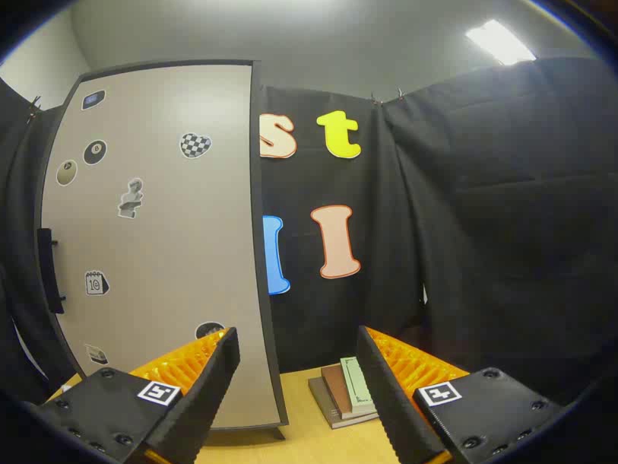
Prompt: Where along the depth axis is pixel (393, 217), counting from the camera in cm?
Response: 91.8

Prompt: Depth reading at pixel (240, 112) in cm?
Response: 34.1

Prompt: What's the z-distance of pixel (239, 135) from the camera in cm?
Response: 34.1

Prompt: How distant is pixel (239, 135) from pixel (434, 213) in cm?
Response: 70.9

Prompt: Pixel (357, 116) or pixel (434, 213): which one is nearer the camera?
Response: pixel (434, 213)

